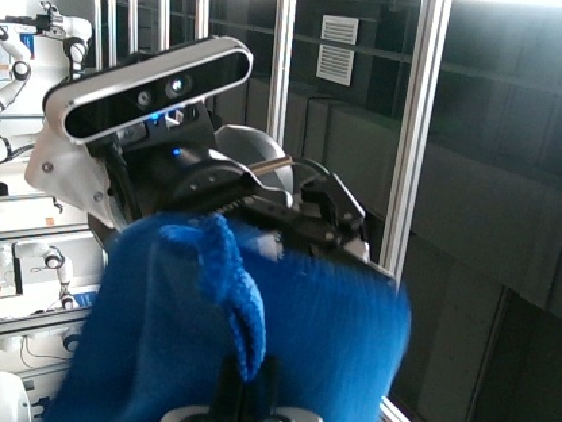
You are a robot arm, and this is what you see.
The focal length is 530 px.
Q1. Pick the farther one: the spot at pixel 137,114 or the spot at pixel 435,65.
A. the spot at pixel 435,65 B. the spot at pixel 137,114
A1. A.

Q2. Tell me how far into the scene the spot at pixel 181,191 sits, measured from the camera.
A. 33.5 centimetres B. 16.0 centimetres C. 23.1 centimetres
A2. C.

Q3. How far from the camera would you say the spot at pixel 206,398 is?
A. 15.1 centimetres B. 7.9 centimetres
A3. A.

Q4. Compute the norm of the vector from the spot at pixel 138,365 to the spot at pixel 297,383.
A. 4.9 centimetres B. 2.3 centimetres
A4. A.

